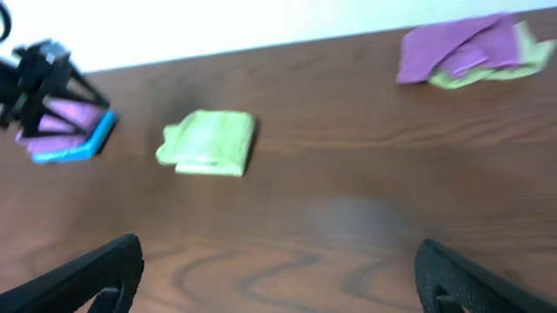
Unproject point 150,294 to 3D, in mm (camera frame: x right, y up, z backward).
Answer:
(-174, -194, -390)

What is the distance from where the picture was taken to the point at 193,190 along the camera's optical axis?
1.598ft

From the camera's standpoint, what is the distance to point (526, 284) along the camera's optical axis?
29.8 cm

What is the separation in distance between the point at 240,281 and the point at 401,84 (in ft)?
1.435

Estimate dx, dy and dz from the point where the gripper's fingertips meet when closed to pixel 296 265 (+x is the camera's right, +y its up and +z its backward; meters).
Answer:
(0.027, -0.109, -0.272)

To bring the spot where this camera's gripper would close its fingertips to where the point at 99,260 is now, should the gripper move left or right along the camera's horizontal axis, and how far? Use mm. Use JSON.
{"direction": "left", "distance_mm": 46}

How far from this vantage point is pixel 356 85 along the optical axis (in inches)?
21.78

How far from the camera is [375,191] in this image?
404mm

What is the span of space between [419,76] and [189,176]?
1.451 ft

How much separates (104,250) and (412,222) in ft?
1.217

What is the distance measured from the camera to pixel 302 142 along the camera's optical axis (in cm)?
49.6

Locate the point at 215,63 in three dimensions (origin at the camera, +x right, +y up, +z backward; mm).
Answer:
(-158, 241, -736)

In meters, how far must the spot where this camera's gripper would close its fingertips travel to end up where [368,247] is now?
0.302

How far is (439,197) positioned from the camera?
0.377 meters

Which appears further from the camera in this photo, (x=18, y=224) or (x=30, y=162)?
(x=30, y=162)

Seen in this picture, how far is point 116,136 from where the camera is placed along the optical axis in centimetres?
64.3

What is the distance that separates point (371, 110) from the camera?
1.649 feet

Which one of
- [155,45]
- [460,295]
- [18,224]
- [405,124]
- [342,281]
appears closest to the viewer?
[460,295]

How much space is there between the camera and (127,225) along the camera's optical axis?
47.4 centimetres

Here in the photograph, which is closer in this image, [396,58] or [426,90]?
[426,90]

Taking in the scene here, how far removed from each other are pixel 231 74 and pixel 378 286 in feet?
1.797

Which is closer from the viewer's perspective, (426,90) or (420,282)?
(420,282)

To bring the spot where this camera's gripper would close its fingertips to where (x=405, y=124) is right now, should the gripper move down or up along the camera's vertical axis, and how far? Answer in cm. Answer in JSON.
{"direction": "up", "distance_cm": 8.5}

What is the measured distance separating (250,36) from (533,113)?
596 millimetres

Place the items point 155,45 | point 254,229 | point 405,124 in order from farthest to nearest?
1. point 155,45
2. point 405,124
3. point 254,229

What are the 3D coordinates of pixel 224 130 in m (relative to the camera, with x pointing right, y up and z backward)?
(-0.091, 0.043, -0.499)

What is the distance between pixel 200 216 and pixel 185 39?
1.730 feet
